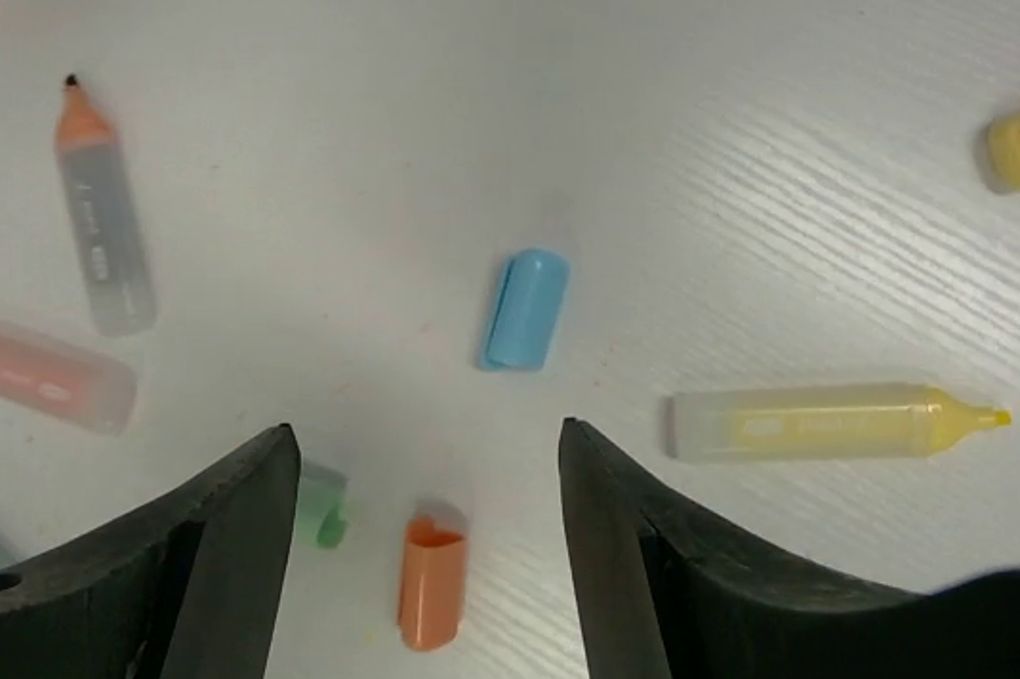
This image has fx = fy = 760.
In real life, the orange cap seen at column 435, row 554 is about 4.4 centimeters long.
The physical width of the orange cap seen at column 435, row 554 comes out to 2.4 centimeters.
